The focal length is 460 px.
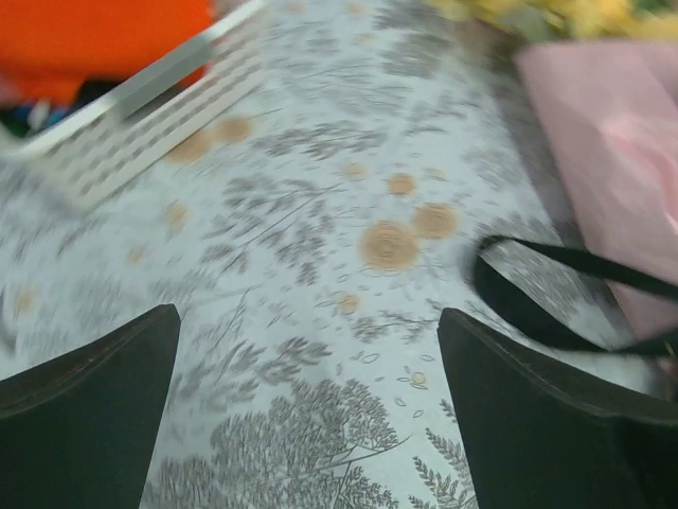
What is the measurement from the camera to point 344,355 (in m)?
0.289

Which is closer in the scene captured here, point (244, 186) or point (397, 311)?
point (397, 311)

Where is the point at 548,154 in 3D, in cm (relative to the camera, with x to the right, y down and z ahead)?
(16.7, -8.0, 37.2)

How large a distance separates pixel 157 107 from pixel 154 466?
23.1 cm

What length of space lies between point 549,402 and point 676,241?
0.251 metres

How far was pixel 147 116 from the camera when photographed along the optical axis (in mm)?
310

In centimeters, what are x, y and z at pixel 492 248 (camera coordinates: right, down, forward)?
(10.8, -0.4, 32.9)

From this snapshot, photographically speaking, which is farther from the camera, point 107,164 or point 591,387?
point 107,164

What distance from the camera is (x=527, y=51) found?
344 millimetres

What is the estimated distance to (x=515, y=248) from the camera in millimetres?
331

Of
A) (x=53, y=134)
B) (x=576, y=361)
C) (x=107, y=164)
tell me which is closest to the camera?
(x=53, y=134)

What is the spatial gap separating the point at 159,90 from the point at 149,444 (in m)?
0.247

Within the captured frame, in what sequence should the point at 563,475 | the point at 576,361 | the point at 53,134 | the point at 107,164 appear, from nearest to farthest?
the point at 563,475 < the point at 53,134 < the point at 576,361 < the point at 107,164

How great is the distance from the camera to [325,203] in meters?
0.339

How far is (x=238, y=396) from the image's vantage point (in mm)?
274

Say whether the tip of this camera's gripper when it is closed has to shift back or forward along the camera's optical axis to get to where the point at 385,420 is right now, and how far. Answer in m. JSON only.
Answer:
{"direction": "forward", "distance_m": 0.124}

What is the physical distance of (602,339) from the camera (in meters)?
0.303

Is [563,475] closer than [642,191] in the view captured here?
Yes

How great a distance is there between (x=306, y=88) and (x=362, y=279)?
0.183m

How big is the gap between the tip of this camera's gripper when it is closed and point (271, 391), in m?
0.145

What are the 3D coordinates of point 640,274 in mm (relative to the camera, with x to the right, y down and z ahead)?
(178, 12, 275)

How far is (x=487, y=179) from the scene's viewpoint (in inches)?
14.07

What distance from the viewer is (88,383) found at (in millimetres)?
88

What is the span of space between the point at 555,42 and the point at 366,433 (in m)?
0.304

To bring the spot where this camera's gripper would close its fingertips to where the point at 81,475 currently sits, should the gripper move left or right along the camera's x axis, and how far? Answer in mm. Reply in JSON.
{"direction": "left", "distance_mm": 41}

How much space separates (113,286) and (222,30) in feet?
0.618

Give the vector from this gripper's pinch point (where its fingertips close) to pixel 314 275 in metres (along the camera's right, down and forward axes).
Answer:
(-0.008, -0.006, 0.164)
